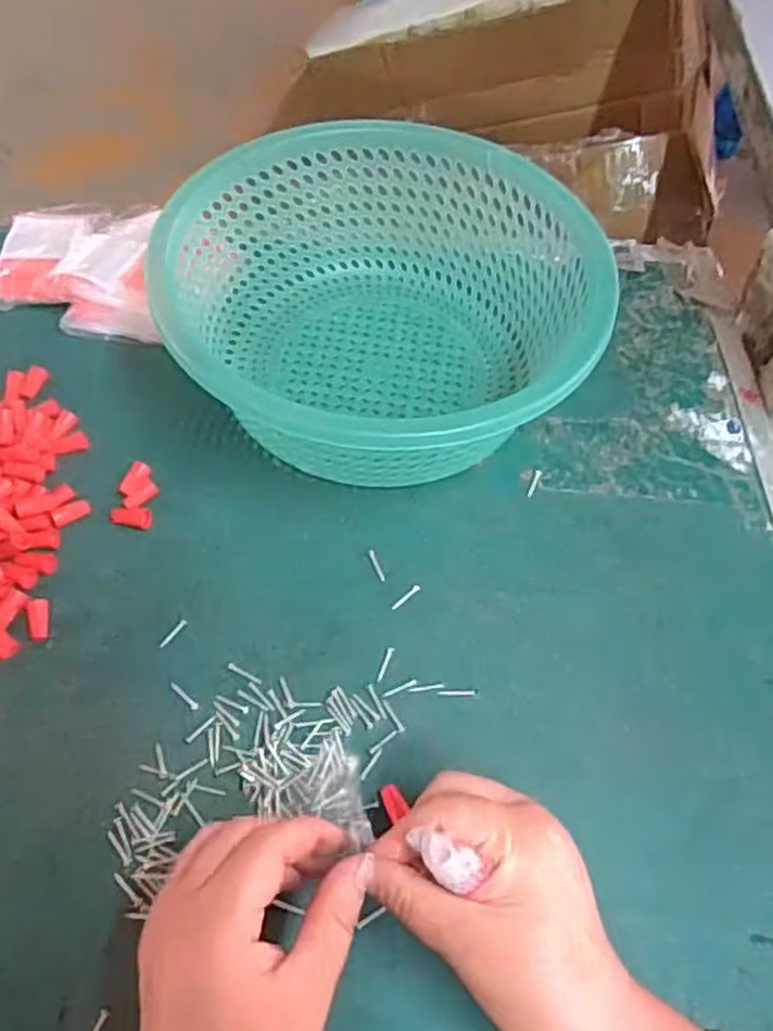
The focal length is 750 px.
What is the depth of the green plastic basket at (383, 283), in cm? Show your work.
Endpoints: (146, 294), (620, 294)
True size ≈ 31.7 cm
Apparent size = 620 - 146 = 474 px
Distance from the camera = focal length * true size / apparent size = 750 * 31.7 / 474 = 50.2 cm
